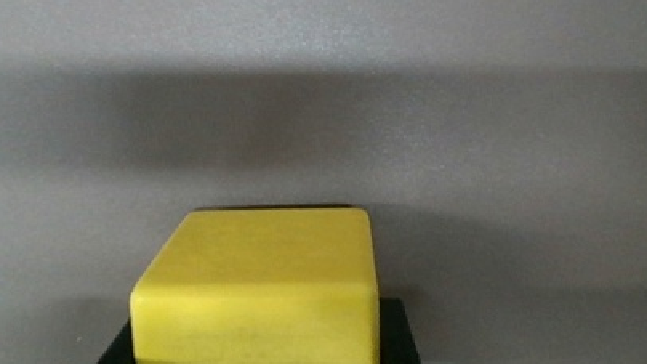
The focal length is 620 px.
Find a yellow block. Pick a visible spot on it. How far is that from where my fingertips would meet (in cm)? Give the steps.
Where the fingertips would meet: pixel (269, 329), depth ≈ 16.4 cm
Yellow block: pixel (253, 308), depth ≈ 12.1 cm
Forward = object depth - fingertip depth = 12.1 - 16.4 = -4.3 cm
Right of the fingertips ≈ 0.0 cm
Down from the fingertips ≈ -2.0 cm
Distance = sqrt(forward^2 + right^2 + down^2) = sqrt((-4.3)^2 + 0.0^2 + (-2.0)^2) = 4.7 cm
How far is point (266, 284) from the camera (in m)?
0.12
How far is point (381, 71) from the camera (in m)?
0.18
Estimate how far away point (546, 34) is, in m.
0.18
